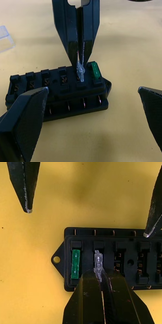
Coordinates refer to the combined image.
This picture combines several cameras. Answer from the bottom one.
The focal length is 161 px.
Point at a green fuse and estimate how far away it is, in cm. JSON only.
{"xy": [75, 263], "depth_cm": 10.4}
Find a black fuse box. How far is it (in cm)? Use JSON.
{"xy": [145, 249], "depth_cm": 11.2}
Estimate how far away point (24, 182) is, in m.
0.078
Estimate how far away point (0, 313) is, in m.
0.126
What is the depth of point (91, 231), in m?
0.124
